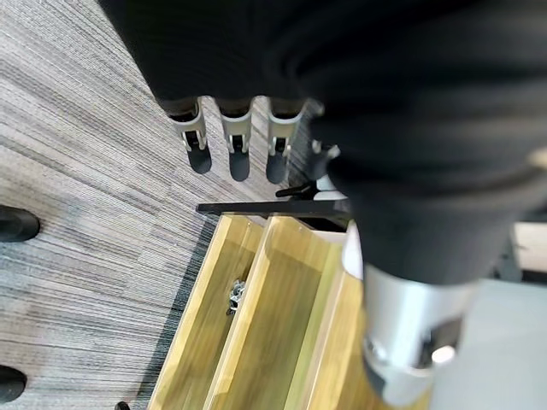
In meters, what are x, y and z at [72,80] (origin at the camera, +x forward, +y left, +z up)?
(0.524, 0.410, 0.280)

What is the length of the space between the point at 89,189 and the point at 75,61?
25.4 cm

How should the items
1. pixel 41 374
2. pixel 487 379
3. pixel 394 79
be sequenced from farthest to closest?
pixel 41 374
pixel 487 379
pixel 394 79

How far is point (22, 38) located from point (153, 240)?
0.452 metres

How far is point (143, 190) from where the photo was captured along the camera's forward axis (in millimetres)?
629

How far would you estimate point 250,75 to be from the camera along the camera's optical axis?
0.236ft

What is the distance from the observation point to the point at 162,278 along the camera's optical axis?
0.676 metres

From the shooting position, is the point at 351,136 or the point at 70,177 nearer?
the point at 351,136

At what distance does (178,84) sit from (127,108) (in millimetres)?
638

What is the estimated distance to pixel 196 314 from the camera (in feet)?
2.094

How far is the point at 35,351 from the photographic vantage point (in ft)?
1.694

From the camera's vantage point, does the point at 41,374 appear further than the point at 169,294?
No

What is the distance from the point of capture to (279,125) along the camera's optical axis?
5.27 inches

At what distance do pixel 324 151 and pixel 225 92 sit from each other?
4.5 cm

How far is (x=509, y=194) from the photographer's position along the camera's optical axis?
44mm

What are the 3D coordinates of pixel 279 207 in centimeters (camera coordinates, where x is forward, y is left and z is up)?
(51.1, 0.0, 2.6)

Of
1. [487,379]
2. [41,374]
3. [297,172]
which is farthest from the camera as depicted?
[297,172]

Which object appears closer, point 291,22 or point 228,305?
point 291,22

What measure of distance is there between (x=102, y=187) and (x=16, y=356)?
359 mm

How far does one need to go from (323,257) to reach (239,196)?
1.120ft

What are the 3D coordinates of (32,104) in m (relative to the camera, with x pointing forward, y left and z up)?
(0.487, 0.457, 0.217)

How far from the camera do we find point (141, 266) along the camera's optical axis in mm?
640

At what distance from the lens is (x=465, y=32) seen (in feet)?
0.117
